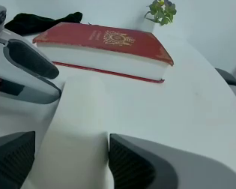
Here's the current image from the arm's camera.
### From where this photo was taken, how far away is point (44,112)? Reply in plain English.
The distance between the lens and point (44,112) is 127 millimetres.

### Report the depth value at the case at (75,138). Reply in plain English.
The case at (75,138) sits 89 millimetres from the camera.

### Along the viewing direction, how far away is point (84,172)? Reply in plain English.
Relative to the camera, point (84,172) sits at a depth of 74 millimetres.

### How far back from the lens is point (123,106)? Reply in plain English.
The distance between the lens and point (123,106) is 174 millimetres.

